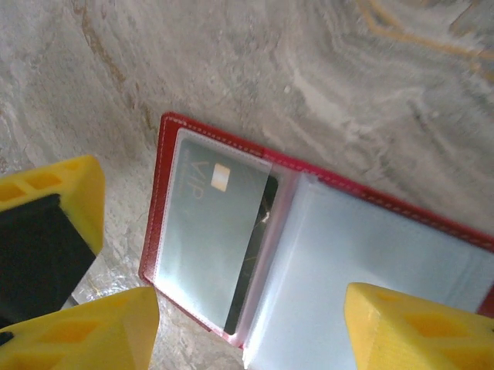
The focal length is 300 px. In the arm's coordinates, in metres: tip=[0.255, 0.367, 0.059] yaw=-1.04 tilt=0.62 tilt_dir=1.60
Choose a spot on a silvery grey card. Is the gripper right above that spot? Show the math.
Silvery grey card: at (212, 231)
Going straight down, the gripper lands at: (305, 251)
Error right in the image: about -0.051 m
Error up in the image: about 0.002 m
Image right, in the arm's axes = (cos(yaw), sin(yaw)) = (cos(-1.04), sin(-1.04)) = (0.506, -0.862)
Image up, in the arm's axes = (-sin(yaw), cos(yaw)) = (0.862, 0.506)
Move = error right * image right + error up * image up = -0.051 * (0.506, -0.862) + 0.002 * (0.862, 0.506) = (-0.024, 0.045) m
Target = tip + move = (0.255, 0.367) + (-0.024, 0.045) = (0.231, 0.412) m
Length of the move = sqrt((-0.024)^2 + 0.045^2) = 0.051 m
Lined up (within 0.02 m)? 0.051 >= 0.02, so no
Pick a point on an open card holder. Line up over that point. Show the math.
Open card holder: at (166, 154)
Going straight down, the gripper lands at: (305, 251)
Error right in the image: about -0.079 m
Error up in the image: about 0.042 m
Image right, in the arm's axes = (cos(yaw), sin(yaw)) = (cos(-1.04), sin(-1.04)) = (0.506, -0.862)
Image up, in the arm's axes = (-sin(yaw), cos(yaw)) = (0.862, 0.506)
Move = error right * image right + error up * image up = -0.079 * (0.506, -0.862) + 0.042 * (0.862, 0.506) = (-0.004, 0.089) m
Target = tip + move = (0.255, 0.367) + (-0.004, 0.089) = (0.251, 0.456) m
Length of the move = sqrt((-0.004)^2 + 0.089^2) = 0.089 m
Lined up to begin with (within 0.02 m)? 0.089 >= 0.02, so no
